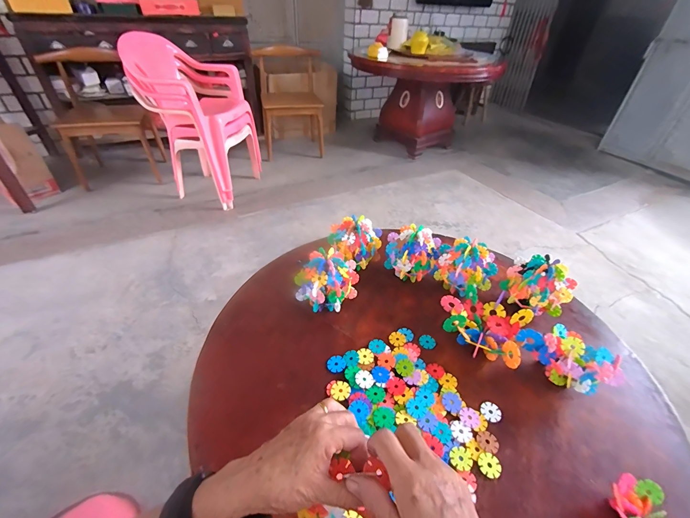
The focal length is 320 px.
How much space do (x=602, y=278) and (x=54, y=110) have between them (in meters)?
3.169

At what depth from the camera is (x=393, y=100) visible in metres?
2.384

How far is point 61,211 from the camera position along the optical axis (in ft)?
5.632

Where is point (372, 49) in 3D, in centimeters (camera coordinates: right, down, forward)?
(17.6, -134.2, 202.0)

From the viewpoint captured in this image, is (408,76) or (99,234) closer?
(99,234)

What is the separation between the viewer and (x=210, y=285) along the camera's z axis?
1.399 m

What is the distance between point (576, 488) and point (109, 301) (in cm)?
155.7

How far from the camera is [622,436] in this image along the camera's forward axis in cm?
48.6

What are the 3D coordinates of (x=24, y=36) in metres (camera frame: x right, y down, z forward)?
(-1.785, -1.237, 1.755)

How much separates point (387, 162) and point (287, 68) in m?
1.008

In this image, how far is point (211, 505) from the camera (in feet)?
0.843

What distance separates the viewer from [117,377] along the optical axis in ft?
3.445

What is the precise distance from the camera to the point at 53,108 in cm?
196.7

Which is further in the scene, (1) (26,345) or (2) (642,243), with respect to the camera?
(2) (642,243)

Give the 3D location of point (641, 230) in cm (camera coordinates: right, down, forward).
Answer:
(160.2, -15.3, 170.3)

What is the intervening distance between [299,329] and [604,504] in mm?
511

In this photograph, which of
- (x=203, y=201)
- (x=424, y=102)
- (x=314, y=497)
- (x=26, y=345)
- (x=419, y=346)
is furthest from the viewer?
(x=424, y=102)

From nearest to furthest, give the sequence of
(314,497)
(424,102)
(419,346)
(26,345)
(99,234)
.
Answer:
(314,497) < (419,346) < (26,345) < (99,234) < (424,102)

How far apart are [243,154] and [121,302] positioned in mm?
1254

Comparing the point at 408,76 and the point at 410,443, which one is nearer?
the point at 410,443

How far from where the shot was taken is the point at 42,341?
1.133 metres

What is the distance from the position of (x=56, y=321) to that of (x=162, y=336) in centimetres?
40.7

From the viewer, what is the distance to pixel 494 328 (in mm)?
598
